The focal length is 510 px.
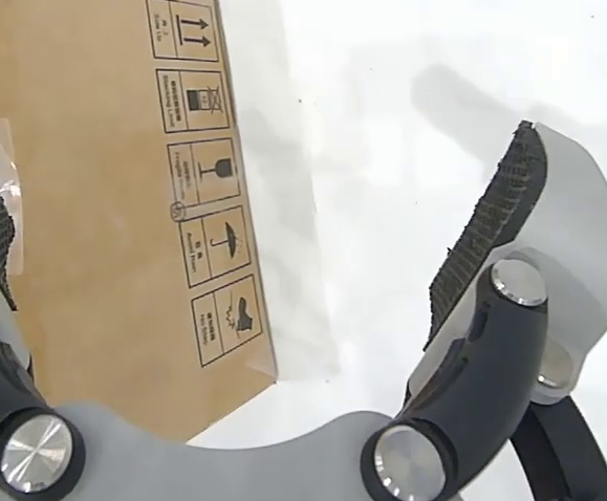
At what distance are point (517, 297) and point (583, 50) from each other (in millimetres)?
136

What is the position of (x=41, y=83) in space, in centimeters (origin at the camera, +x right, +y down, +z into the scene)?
(-11.2, -6.7, 19.0)

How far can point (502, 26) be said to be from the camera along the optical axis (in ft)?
0.605

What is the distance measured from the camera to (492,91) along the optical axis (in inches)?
7.67

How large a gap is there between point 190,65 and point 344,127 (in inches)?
3.55

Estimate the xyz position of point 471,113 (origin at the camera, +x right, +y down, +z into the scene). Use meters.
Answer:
(0.066, -0.054, 0.202)

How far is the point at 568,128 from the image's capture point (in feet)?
0.602

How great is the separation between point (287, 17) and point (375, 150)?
0.084m

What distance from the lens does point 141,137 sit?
0.232 m

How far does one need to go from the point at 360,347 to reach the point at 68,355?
135mm

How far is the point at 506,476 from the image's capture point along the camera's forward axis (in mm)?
239

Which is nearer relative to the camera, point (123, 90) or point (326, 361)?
point (123, 90)

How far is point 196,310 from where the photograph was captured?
26.7 centimetres

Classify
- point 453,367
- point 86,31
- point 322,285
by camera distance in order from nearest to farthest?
1. point 453,367
2. point 86,31
3. point 322,285

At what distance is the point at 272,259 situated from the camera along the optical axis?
0.290m

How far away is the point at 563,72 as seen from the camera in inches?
7.02

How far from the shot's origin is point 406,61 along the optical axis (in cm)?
21.1

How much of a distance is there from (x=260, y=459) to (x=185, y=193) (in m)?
0.198

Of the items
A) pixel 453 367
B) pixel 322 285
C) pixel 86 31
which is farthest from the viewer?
pixel 322 285

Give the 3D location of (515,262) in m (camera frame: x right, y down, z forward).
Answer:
(0.032, 0.002, 0.082)

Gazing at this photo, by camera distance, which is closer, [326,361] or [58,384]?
[58,384]

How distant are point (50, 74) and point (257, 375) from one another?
19.5 cm

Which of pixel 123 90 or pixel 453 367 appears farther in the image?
pixel 123 90
